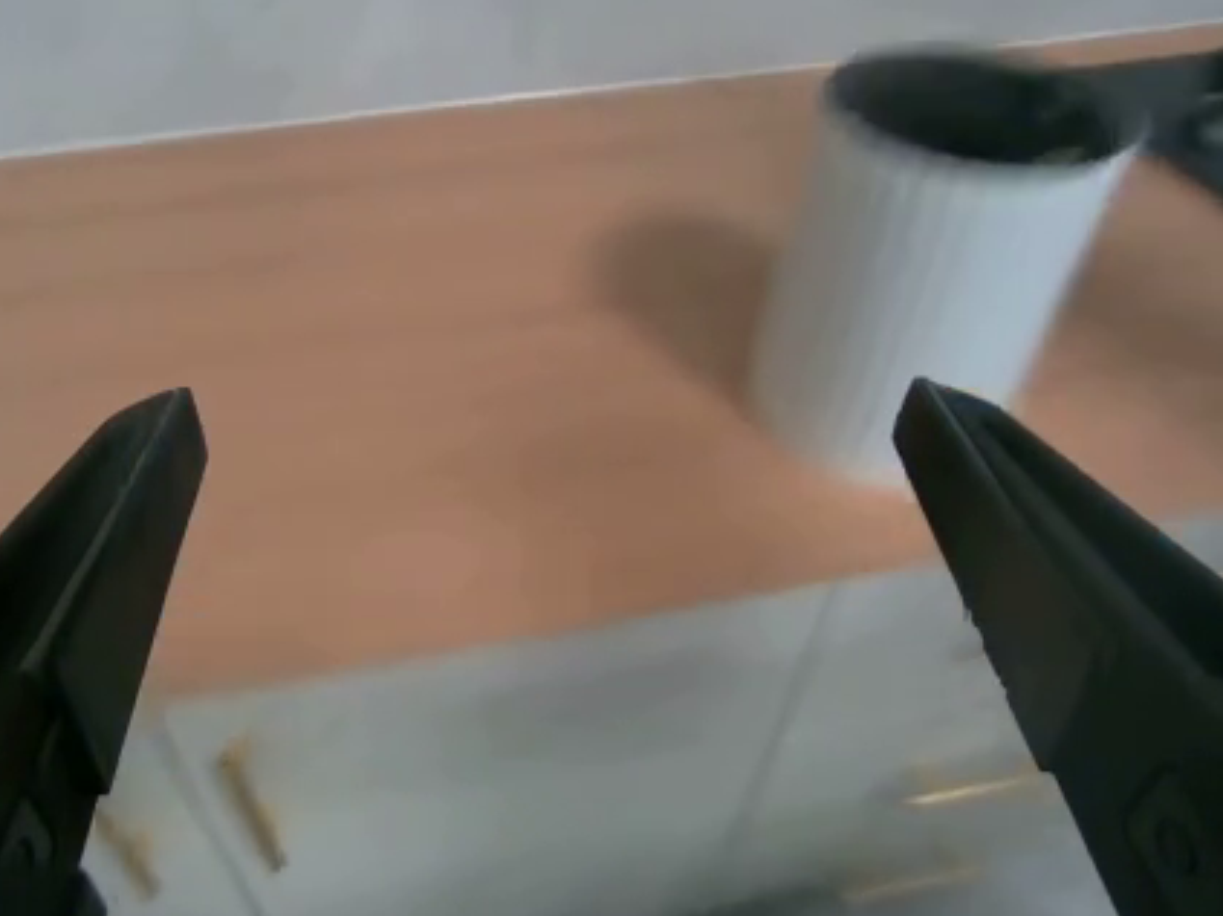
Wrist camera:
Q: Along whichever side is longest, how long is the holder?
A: 22.9 cm
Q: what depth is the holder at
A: 44.6 cm
